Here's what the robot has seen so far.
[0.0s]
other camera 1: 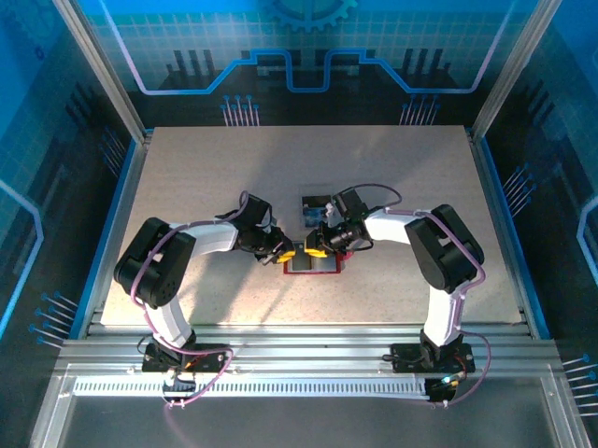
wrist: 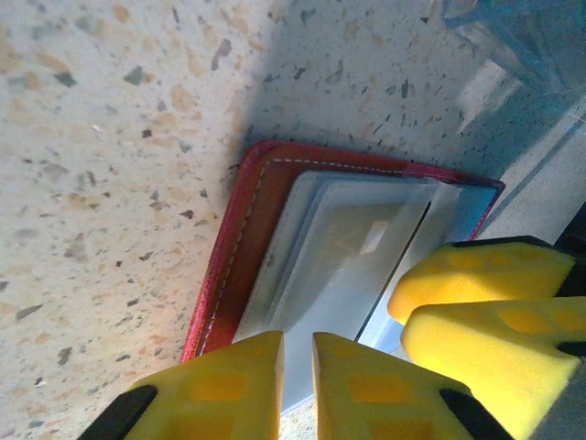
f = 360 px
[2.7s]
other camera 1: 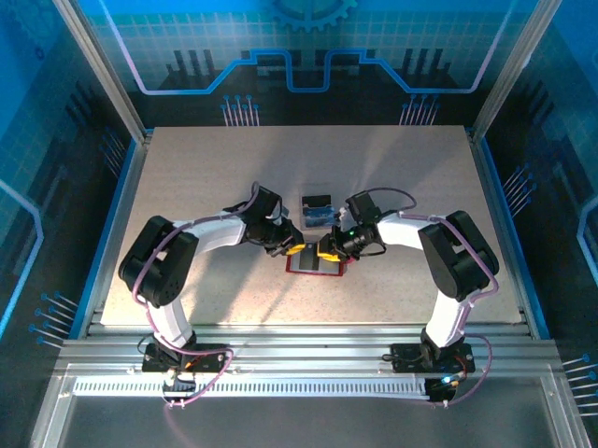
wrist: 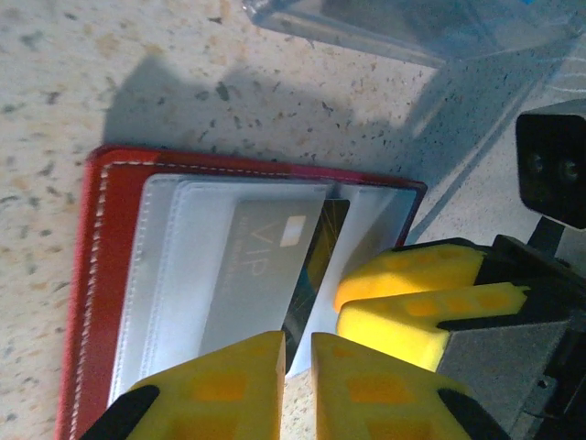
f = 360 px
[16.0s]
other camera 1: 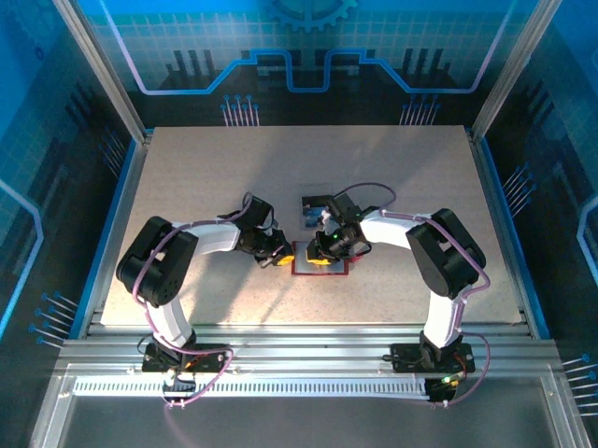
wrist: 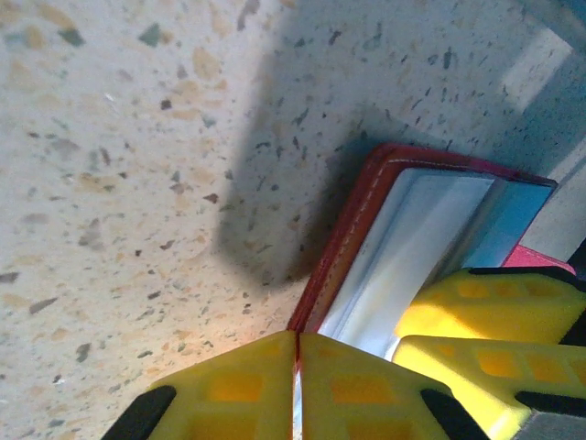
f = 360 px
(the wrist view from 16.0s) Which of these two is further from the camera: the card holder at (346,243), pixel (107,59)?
The card holder at (346,243) is the more distant one.
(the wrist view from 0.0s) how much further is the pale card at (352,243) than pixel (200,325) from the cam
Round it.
Just about 2 cm.
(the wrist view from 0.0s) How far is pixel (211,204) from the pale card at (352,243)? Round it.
About 5 cm, straight-line.
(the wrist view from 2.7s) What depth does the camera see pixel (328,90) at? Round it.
11 cm from the camera.
